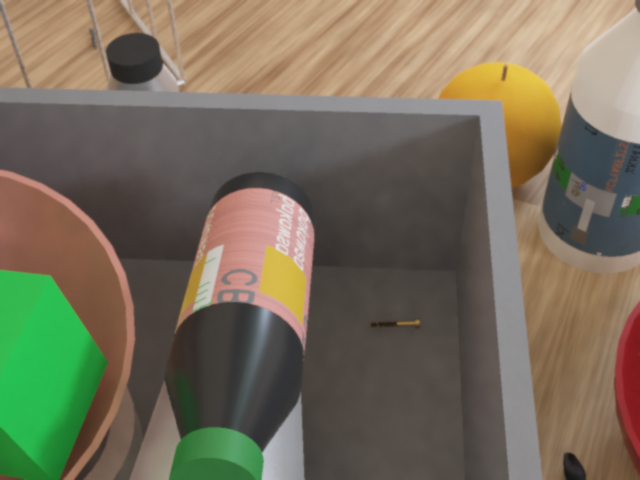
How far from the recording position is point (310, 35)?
0.654 meters

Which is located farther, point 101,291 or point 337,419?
point 337,419

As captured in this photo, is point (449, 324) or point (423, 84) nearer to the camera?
point (449, 324)

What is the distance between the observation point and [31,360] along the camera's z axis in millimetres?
300

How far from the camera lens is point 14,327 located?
295 mm

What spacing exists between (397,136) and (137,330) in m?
0.177

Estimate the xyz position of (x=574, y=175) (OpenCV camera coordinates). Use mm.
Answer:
(134, -34, 462)

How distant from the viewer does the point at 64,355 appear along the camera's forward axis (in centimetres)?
32.1

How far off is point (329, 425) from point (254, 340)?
0.466 ft

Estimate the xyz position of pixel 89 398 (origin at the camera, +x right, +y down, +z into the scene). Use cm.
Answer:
(-9.0, 6.2, 34.2)

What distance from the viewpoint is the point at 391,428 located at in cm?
43.6

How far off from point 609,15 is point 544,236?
9.49 inches

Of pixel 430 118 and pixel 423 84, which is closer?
pixel 430 118

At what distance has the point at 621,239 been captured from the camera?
477 mm

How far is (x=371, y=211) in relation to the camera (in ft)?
1.529

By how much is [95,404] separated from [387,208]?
0.185 metres

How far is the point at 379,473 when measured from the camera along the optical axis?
420 mm
